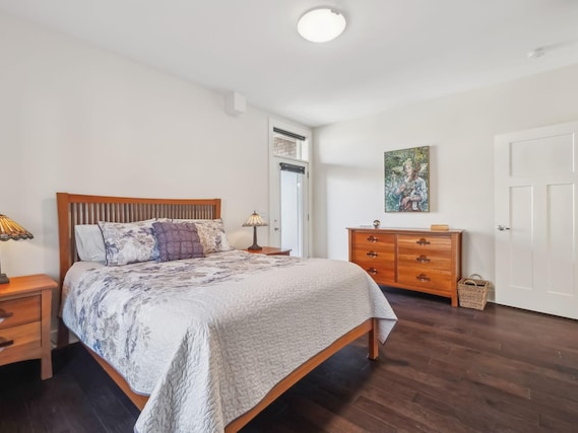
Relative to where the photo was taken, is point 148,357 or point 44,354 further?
point 44,354

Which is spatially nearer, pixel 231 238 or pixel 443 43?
pixel 443 43

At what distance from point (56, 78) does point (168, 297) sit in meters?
2.35

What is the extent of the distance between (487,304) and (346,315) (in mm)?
2448

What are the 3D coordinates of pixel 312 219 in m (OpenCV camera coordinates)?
(0.43, 0.06, 5.10)

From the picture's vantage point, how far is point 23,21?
2.26 metres

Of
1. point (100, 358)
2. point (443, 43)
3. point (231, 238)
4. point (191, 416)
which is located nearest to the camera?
point (191, 416)

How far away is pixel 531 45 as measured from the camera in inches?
100

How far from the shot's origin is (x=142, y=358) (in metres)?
1.22

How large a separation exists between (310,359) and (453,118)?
140 inches

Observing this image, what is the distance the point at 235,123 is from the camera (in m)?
3.79

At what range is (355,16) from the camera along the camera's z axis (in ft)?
7.14

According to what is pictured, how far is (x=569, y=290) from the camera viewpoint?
276 cm

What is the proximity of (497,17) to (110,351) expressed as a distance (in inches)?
138

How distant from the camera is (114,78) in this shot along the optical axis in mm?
2727

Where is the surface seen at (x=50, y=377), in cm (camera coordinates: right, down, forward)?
(-162, 110, 193)

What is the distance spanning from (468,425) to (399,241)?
2368 millimetres

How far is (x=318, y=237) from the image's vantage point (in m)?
5.06

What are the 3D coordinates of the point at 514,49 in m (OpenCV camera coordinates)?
(2.13, -1.58, 2.61)

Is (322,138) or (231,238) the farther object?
(322,138)

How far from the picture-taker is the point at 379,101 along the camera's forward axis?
3885 mm

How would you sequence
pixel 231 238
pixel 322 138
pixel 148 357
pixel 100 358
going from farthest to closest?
pixel 322 138
pixel 231 238
pixel 100 358
pixel 148 357

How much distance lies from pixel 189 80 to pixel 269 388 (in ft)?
10.7
